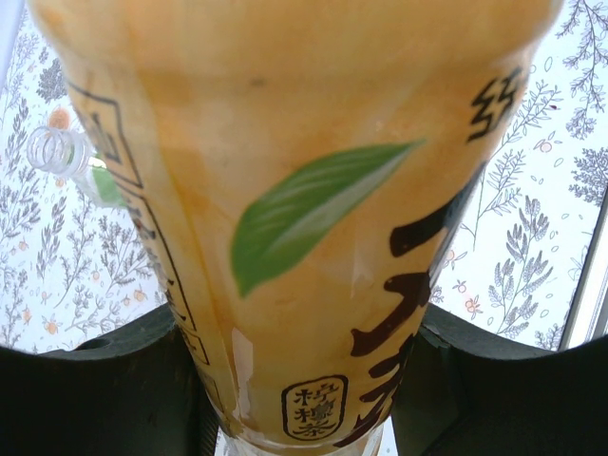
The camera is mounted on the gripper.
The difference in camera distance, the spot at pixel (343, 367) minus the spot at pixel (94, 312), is -35.0 cm.
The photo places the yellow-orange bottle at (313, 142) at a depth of 4.7 cm.
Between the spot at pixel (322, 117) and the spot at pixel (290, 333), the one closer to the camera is the spot at pixel (322, 117).
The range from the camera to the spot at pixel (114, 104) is 4.7 cm.
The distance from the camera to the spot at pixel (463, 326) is 8.6 cm.
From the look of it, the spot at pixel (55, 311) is 44.7 cm from the camera.
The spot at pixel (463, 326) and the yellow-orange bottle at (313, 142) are 6.3 cm apart.
